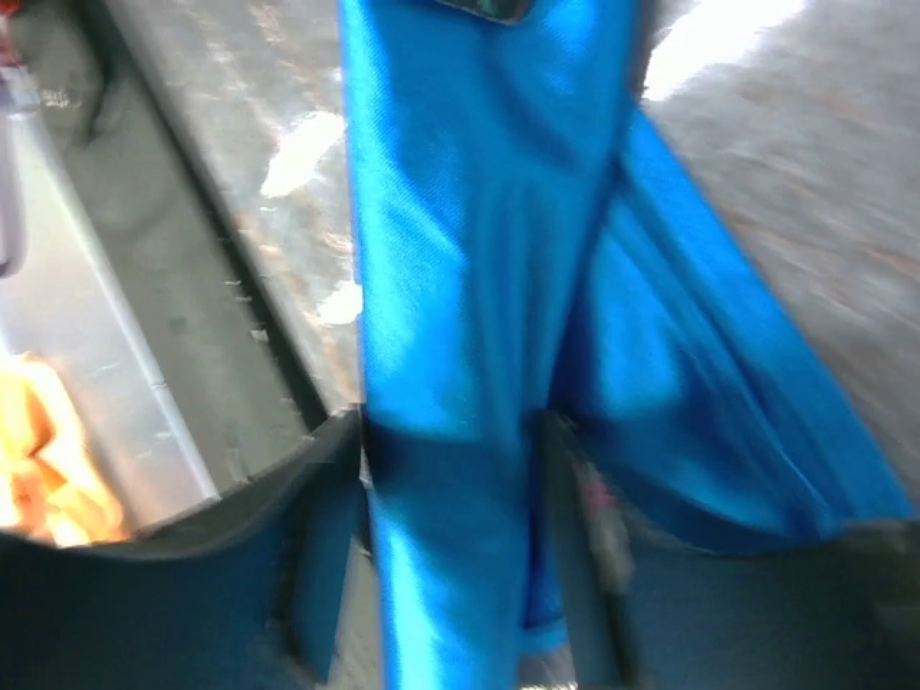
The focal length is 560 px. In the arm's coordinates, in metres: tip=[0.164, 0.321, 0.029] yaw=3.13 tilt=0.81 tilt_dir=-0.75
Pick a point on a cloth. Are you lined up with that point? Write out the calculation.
Cloth: pixel (548, 265)
Where the gripper would land if it went straight down: (450, 424)
Gap right in the picture ≈ 0.024 m
Gap up in the picture ≈ 0.044 m
Picture right, in the arm's axes = (cos(yaw), sin(yaw)) = (cos(3.13), sin(3.13)) = (-1.000, 0.012)
Picture up, in the arm's axes = (-sin(yaw), cos(yaw)) = (-0.012, -1.000)
Move = gap right · picture right + gap up · picture up = 0.024 · (-1.000, 0.012) + 0.044 · (-0.012, -1.000) = (-0.025, -0.044) m
New position = tip + move = (0.164, 0.321) + (-0.025, -0.044) = (0.139, 0.277) m
Distance to move = √((-0.025)² + (-0.044)²) = 0.051 m
Lined up (within 0.02 m)? 0.051 ≥ 0.02, so no
